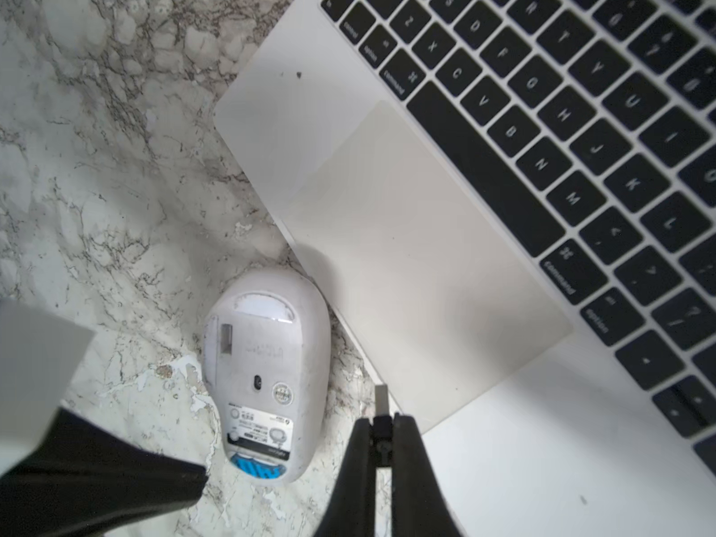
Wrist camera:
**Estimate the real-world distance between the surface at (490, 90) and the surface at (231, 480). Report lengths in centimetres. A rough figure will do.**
Approximately 26 cm

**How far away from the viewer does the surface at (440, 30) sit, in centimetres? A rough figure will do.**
Approximately 14 cm

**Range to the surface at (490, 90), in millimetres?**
Approximately 134 mm

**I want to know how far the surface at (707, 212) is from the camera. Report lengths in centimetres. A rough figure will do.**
Approximately 10 cm

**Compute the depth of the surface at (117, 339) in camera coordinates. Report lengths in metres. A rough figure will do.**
Approximately 0.26 m

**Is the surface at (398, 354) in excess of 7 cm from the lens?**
Yes

